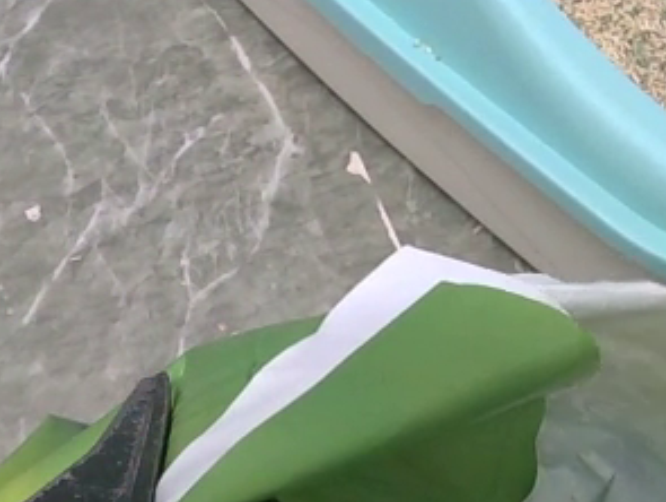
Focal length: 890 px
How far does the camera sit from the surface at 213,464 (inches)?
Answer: roughly 4.0in
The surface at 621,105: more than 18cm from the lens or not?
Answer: yes
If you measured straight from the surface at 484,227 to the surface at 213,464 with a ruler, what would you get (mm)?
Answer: roughly 389mm
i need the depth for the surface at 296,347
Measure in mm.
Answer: roughly 122mm
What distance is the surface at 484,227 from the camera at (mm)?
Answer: roughly 477mm
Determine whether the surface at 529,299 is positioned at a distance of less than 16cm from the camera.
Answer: yes
